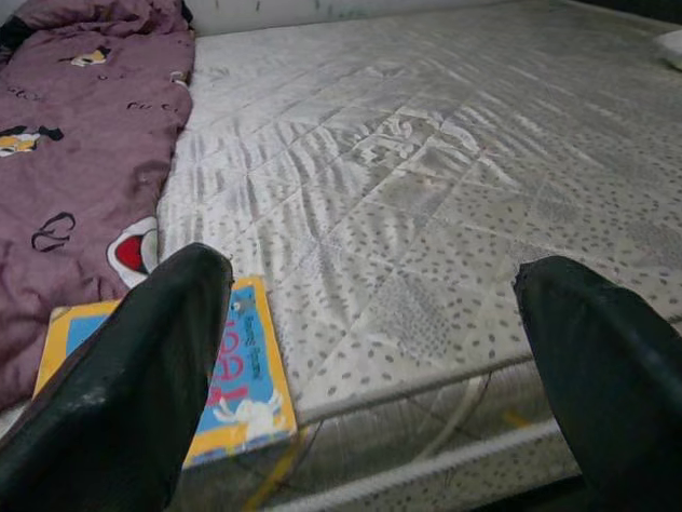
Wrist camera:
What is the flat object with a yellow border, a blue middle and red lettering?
A children's book
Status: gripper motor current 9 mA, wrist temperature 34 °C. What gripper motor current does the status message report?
The gripper motor current is 9 mA.
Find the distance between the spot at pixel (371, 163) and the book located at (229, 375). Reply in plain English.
Best guess: 15.8 inches.
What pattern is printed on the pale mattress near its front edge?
It is covered in small dark spots.
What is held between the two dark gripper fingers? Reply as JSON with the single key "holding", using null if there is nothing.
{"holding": null}
